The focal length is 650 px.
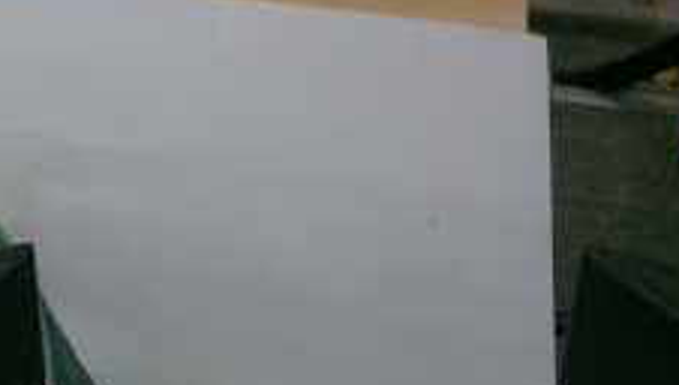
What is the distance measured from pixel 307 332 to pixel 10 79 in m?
0.237

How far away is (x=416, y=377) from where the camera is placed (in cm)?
26.5

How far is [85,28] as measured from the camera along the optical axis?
0.397m

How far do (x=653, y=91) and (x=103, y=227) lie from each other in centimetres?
120.4

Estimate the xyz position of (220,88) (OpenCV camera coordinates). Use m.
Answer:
(-0.068, -0.059, 0.369)

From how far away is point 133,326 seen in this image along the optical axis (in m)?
0.268

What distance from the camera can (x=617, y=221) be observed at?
1115mm

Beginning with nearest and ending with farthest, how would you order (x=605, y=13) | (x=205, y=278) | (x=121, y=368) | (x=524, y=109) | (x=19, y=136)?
(x=121, y=368) → (x=205, y=278) → (x=19, y=136) → (x=524, y=109) → (x=605, y=13)

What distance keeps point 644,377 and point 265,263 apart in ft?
0.730

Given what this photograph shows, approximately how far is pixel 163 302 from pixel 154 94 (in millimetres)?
136

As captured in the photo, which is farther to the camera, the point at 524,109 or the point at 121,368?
the point at 524,109

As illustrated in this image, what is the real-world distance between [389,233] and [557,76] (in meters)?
1.089

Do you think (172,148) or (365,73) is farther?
(365,73)

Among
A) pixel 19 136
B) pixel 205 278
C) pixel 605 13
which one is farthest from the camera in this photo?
pixel 605 13

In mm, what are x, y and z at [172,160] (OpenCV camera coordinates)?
(-87, -16, 331)

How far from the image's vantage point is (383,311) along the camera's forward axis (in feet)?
0.931

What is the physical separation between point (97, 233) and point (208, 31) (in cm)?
16.0

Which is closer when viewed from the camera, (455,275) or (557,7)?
(455,275)

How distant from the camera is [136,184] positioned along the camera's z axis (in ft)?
1.049

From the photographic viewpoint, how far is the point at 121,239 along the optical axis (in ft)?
0.977

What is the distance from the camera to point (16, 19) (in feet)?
1.312

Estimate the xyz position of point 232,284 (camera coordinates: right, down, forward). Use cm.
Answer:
(-4.8, 4.1, 28.7)

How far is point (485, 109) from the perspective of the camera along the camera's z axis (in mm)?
369
